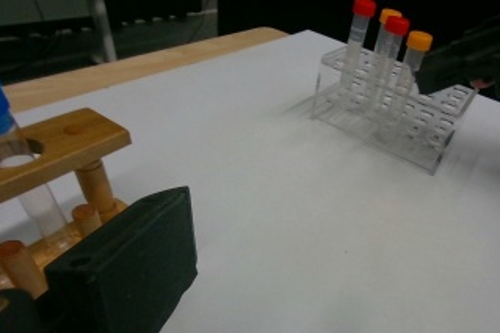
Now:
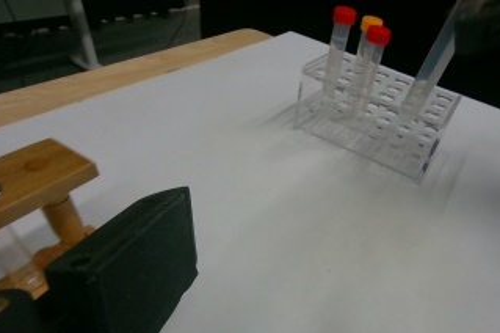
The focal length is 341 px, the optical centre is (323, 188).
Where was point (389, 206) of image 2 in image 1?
[404, 194]
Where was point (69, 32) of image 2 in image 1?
[91, 33]
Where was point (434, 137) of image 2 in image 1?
[450, 129]
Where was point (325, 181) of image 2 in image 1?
[341, 168]
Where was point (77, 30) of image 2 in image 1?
[99, 31]
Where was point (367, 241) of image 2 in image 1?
[382, 225]
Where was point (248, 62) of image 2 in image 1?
[266, 56]
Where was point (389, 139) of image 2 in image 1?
[405, 129]
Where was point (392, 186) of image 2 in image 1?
[407, 175]
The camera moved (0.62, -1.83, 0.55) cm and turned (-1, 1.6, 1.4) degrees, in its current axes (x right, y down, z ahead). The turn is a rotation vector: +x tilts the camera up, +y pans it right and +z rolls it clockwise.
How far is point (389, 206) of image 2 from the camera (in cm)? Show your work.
Same point in image 1: (404, 194)
Lens distortion: small
Corrected for the turn = (404, 194) rotated by (1, -1.6, -1.4) degrees = (394, 186)
Parallax in y = 186 − 206 = -20 px
Pixels from centre = 186 − 188 = -2 px
Depth = (focal length × move down − pixels from centre × move ahead) ÷ parallax = (341 × (-1.83) − (-2) × 0.55) ÷ (-20) = (-624.03 − (-1.1)) ÷ (-20) = -622.93 ÷ (-20) = 31.1 cm
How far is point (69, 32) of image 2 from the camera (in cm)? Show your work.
Same point in image 1: (91, 33)
Lens distortion: small
Corrected for the turn = (91, 33) rotated by (1, -1.6, -1.4) degrees = (71, 29)
Parallax in y = 29 − 32 = -3 px, too small to triangulate
Depth by eye ≈ 180.2 cm
